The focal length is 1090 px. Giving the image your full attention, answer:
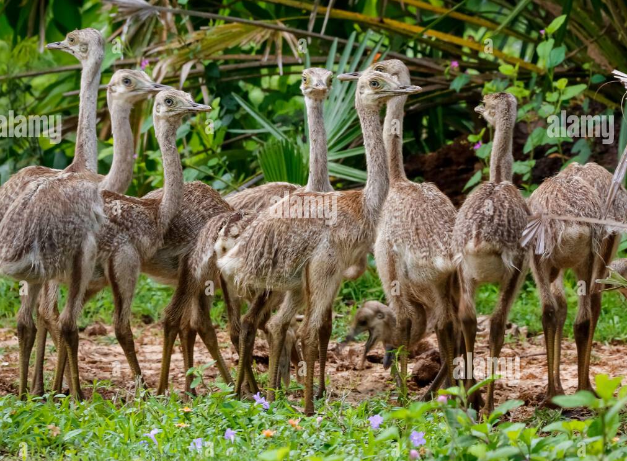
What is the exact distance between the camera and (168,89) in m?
7.24

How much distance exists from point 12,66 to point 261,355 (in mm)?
4768

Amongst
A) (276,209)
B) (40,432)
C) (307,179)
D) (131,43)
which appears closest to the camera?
(40,432)

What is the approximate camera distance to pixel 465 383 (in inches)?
254

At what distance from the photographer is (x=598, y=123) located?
9349 millimetres

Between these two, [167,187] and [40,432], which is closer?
[40,432]

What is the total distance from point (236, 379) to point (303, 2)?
404 cm

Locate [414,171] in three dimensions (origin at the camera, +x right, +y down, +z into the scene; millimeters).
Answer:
(939, -547, 10107)

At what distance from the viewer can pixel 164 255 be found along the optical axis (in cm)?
698

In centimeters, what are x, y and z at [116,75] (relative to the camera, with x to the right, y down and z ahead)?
(-139, -109, 764)

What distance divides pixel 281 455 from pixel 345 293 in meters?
5.26

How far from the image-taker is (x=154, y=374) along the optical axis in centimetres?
756

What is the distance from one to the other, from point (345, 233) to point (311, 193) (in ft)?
1.14

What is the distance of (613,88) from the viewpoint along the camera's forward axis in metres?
9.55

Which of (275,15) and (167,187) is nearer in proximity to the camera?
(167,187)

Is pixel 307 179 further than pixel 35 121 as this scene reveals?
No

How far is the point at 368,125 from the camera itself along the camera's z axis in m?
6.84

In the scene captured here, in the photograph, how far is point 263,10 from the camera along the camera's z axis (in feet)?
33.7

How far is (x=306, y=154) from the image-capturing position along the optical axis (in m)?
8.76

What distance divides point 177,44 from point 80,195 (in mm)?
3328

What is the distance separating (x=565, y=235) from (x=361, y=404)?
1.56 m

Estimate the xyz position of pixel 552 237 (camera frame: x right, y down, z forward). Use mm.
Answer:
(1375, 39, 6271)

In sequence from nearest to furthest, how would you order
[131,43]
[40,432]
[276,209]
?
[40,432], [276,209], [131,43]
